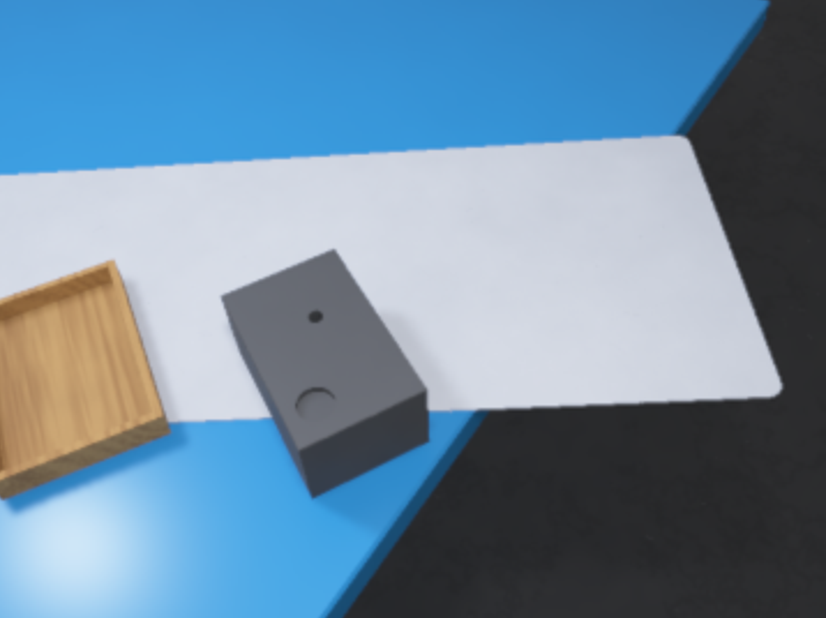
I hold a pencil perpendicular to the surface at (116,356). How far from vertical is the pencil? 0 deg
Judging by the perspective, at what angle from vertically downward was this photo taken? 38 deg
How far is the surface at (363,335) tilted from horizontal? 0 deg
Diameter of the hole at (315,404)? 2 centimetres
